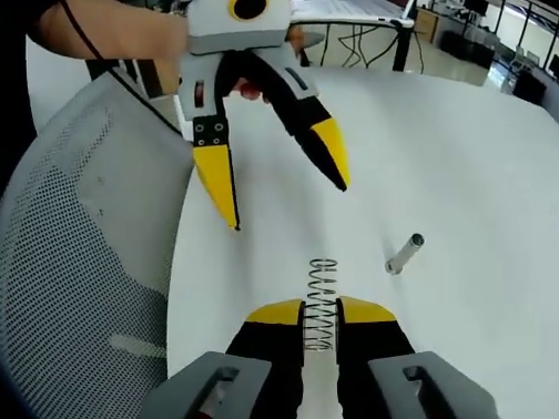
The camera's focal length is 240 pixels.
**Question:** Determine the distance from point column 160, row 360 to point column 209, row 138. Give it in centimeters. Roughly is fine. Write numbers in words.
**Answer:** twenty-two centimetres

**Question:** What is the true 3D distance from point column 409, row 256 to point column 154, row 150 (centimeters)? Roughly is fine. Write numbers in words.
**Answer:** thirty centimetres

**Question:** How much further from the camera does point column 160, row 360 appear to be than point column 203, row 161 (centimeters)? Roughly is fine. Write numbers in words.
**Answer:** five centimetres

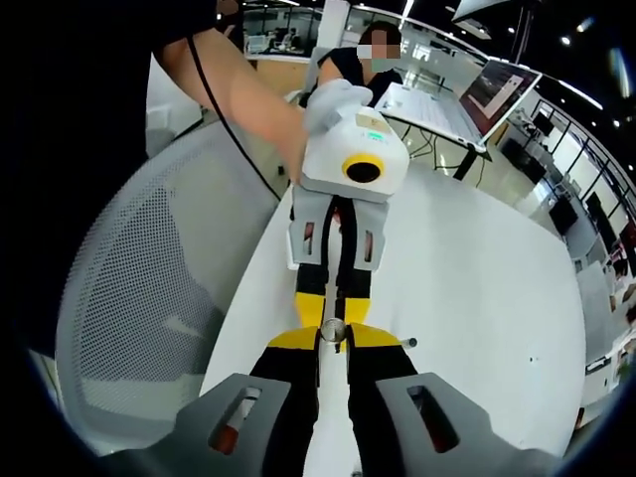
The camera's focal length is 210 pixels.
**Question:** Determine the distance from point column 484, row 133 to point column 305, row 204. Give it in centimeters. Roughly is fine. Write numbers in words.
**Answer:** forty-four centimetres

**Question:** What is the true 3D distance from point column 244, row 139 to point column 198, row 275 (centimeters)? Roughly is fine. Write numbers in words.
**Answer:** twenty centimetres

**Question:** How much further from the camera does point column 503, row 239 appear to be than point column 376, row 130 (centimeters)? Roughly is fine. Write numbers in words.
**Answer:** twenty-nine centimetres

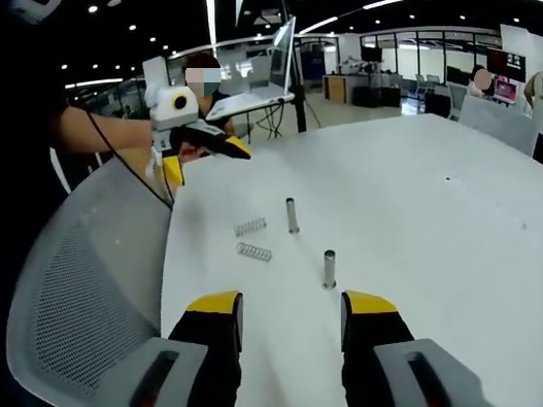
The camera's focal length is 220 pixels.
**Question:** Determine the distance from point column 459, row 264 to point column 351, row 96. Give it in centimeters. Roughly is fine. Write numbers in words.
**Answer:** five hundred twenty-three centimetres

**Question:** What is the true 3D distance from point column 382, row 65 to point column 435, row 177 (centimeters)? Roughly is fine. Write numbers in words.
**Answer:** five hundred fifty-seven centimetres

**Question:** How much further from the camera does point column 325, row 108 appear to be than point column 352, row 261 (centimeters)? Roughly is fine. Write numbers in words.
**Answer:** four hundred nine centimetres

